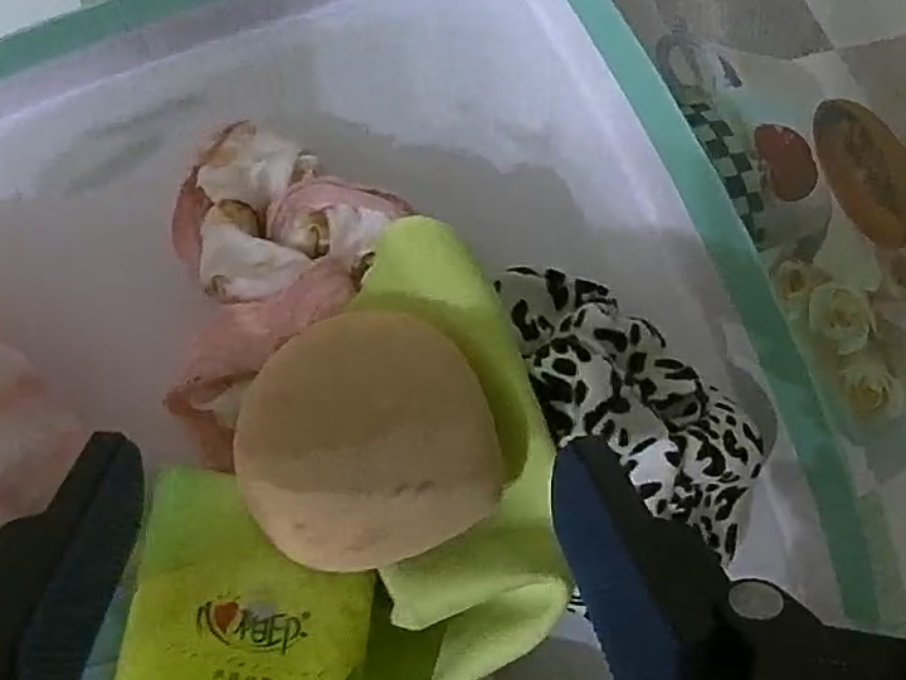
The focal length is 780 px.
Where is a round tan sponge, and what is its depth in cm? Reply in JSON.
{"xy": [371, 462], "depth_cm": 13.5}
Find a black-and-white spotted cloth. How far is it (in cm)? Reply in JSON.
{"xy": [629, 362], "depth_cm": 15.5}
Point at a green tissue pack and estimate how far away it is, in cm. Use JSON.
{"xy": [239, 664], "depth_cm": 12.9}
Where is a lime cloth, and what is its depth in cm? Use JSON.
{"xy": [453, 626], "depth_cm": 13.7}
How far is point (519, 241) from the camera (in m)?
0.203
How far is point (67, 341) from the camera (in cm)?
20.2
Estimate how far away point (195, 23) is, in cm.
22.9
